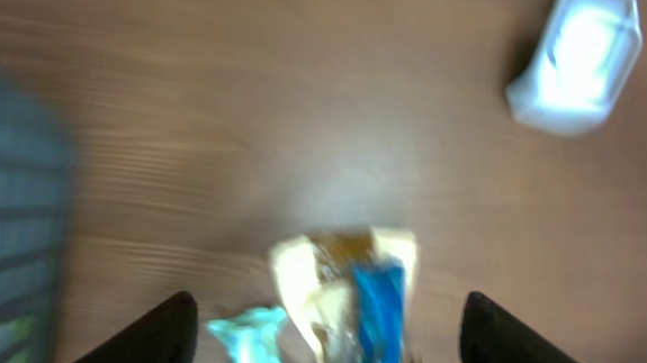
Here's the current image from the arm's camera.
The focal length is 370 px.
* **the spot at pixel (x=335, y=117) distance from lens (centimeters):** 43.3
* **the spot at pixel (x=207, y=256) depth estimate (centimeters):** 40.3
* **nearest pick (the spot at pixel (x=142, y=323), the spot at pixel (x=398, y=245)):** spot at pixel (x=142, y=323)
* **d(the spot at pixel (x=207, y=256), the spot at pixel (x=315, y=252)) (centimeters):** 12.0
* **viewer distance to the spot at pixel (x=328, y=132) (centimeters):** 43.0
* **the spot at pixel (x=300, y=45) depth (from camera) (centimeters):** 43.4
